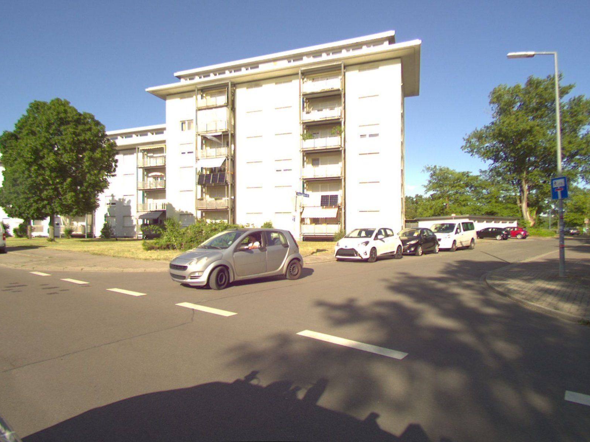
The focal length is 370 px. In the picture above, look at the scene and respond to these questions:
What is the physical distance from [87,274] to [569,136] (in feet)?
218

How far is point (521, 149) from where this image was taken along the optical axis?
54.8 meters

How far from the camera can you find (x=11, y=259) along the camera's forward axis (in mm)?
14868

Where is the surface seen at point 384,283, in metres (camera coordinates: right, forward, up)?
(2.29, 9.67, -1.56)

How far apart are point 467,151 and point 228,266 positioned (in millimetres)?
63426

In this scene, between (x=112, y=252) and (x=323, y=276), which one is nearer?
(x=323, y=276)

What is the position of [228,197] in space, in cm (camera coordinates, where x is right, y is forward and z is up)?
(-768, 4181, 264)

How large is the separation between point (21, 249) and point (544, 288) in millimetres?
24216

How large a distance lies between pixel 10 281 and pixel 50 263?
4.49m

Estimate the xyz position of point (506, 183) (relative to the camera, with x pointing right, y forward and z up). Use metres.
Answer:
(33.35, 60.83, 5.74)

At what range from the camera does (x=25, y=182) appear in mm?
26216

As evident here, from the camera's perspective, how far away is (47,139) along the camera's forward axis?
1064 inches

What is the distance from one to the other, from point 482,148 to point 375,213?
36.5m

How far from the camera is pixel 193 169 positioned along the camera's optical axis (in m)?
42.9

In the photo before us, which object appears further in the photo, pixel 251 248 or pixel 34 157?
pixel 34 157

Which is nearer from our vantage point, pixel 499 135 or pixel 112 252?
pixel 112 252

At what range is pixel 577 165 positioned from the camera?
5696 centimetres

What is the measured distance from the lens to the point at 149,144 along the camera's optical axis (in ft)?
148

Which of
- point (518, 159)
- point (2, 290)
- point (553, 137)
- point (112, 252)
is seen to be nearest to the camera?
point (2, 290)

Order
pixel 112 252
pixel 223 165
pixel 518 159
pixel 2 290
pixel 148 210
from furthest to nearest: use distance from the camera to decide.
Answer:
pixel 518 159
pixel 148 210
pixel 223 165
pixel 112 252
pixel 2 290

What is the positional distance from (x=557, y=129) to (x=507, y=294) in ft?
199

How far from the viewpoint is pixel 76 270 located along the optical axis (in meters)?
11.8

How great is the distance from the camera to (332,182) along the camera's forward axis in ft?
124
